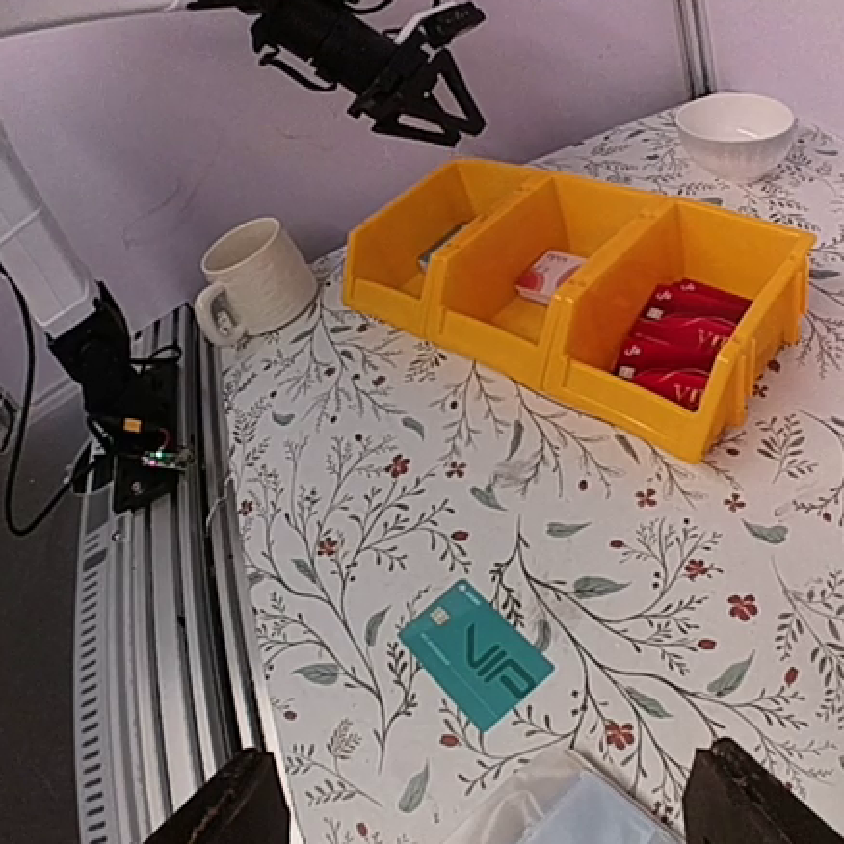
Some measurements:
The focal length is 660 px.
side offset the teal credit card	0.8 cm left
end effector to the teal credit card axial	22.2 cm
